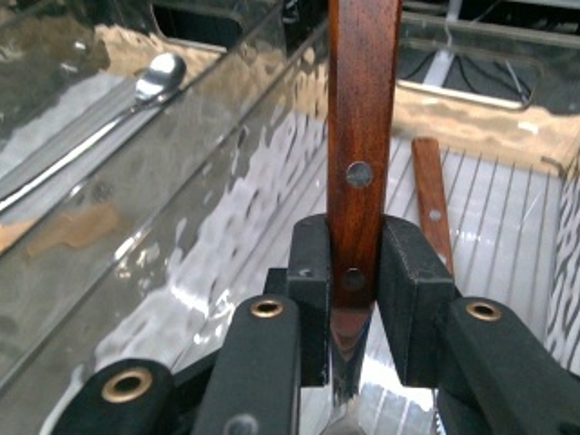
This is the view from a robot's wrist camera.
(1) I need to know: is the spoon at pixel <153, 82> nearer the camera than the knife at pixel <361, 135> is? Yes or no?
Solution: no
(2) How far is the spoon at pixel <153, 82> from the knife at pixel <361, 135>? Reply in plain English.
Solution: Straight-line distance, the spoon at pixel <153, 82> to the knife at pixel <361, 135>: 0.270 metres.
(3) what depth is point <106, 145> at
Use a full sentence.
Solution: Point <106, 145> sits 0.286 metres from the camera.
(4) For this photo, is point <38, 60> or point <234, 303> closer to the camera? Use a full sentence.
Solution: Between point <38, 60> and point <234, 303>, the one that comes first in depth is point <234, 303>.
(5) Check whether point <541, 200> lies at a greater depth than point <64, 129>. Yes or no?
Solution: no
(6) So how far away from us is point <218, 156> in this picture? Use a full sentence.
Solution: The distance from the camera to point <218, 156> is 0.167 metres.
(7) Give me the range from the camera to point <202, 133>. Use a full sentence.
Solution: From the look of it, point <202, 133> is 0.209 metres from the camera.
